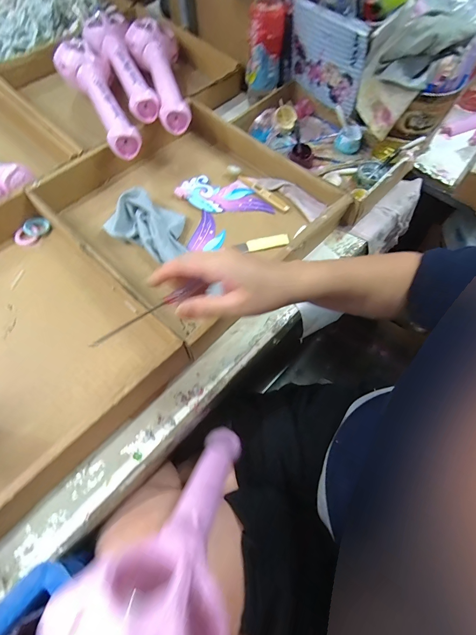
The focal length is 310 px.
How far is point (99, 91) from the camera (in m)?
0.525
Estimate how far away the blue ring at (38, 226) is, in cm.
49.8
